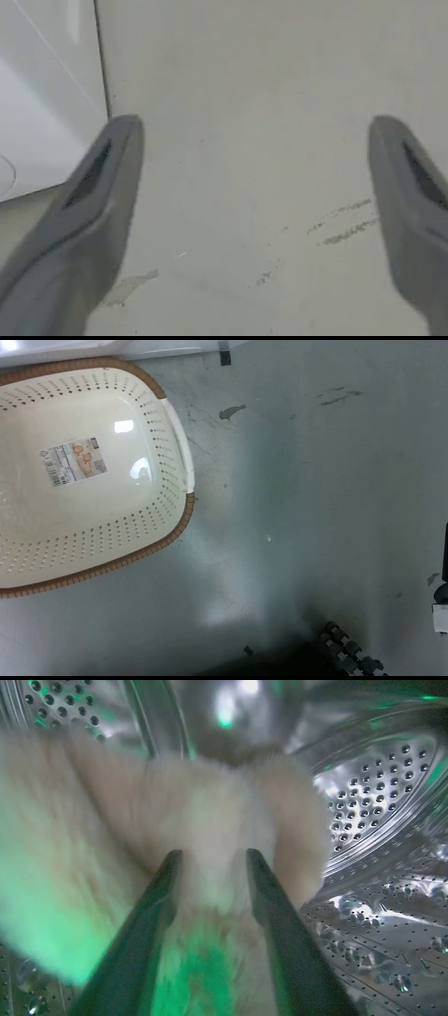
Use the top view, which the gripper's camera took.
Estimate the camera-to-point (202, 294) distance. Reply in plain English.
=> Point (202, 294) is at a depth of 44.0 centimeters.
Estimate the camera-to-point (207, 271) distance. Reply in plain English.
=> Point (207, 271) is at a depth of 44.6 centimeters.
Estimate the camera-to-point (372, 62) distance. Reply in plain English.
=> Point (372, 62) is at a depth of 49.4 centimeters.
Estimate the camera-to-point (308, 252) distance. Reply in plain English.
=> Point (308, 252) is at a depth of 43.6 centimeters.
